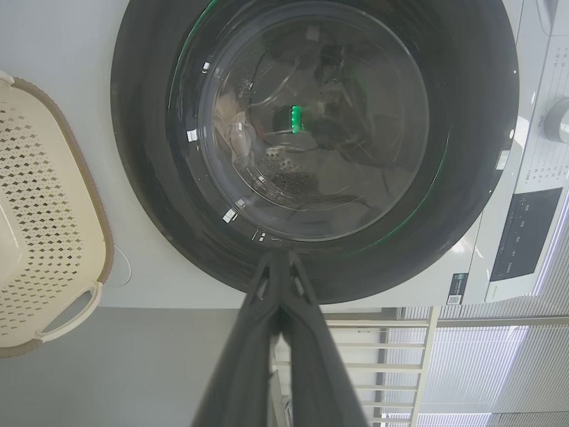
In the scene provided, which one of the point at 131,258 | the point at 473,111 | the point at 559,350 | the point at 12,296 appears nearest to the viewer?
the point at 473,111

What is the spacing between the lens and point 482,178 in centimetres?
34.2

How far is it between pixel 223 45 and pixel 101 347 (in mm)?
641

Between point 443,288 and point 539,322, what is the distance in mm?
443

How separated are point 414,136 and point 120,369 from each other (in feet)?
2.55

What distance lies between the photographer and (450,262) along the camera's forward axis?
1.451ft

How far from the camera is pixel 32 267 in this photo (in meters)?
0.45

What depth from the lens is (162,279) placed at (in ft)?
1.70

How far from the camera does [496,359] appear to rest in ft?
2.38

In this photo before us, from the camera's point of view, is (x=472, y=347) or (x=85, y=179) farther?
(x=472, y=347)

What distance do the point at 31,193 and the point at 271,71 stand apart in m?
0.41

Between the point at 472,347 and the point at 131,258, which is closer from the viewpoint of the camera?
the point at 131,258

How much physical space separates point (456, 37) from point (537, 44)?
0.377 ft

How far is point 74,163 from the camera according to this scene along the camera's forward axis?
419 mm

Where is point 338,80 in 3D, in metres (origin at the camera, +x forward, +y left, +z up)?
(0.372, -0.069, 0.169)

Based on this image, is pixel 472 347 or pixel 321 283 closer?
pixel 321 283

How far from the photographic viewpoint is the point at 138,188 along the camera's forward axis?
1.299ft

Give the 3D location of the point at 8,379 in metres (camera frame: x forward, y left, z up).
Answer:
(0.411, 0.423, -0.254)

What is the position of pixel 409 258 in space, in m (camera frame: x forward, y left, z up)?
(0.396, -0.176, -0.063)

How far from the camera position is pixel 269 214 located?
441mm

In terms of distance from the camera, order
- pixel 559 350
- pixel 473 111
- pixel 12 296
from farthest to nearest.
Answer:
pixel 559 350, pixel 12 296, pixel 473 111

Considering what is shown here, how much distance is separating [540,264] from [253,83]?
533 mm

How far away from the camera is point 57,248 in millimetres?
459
